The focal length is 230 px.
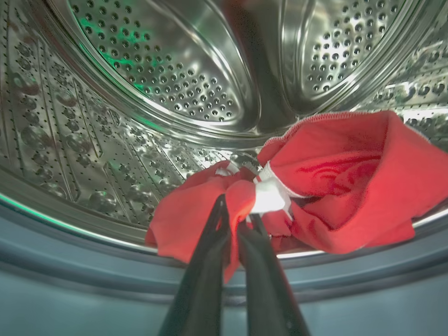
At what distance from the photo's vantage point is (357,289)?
137 millimetres

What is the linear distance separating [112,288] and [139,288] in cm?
1.6

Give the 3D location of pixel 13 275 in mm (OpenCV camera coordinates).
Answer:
(-105, 54, 113)

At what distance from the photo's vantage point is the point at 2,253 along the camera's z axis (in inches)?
4.52

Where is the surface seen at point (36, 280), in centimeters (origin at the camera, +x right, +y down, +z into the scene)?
(-9.8, 5.9, 11.9)

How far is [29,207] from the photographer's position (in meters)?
0.143

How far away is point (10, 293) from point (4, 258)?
18 millimetres

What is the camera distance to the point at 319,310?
13.9cm

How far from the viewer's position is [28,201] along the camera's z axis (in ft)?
0.478

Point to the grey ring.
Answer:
(76, 261)

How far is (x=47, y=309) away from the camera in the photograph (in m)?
0.115

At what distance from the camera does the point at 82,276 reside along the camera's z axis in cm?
13.8

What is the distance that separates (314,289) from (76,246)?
6.12 inches

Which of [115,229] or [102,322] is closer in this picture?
[102,322]

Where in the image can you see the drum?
(168, 70)

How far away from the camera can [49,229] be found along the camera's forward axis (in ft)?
0.471

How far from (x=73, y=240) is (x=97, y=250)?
1.6 cm
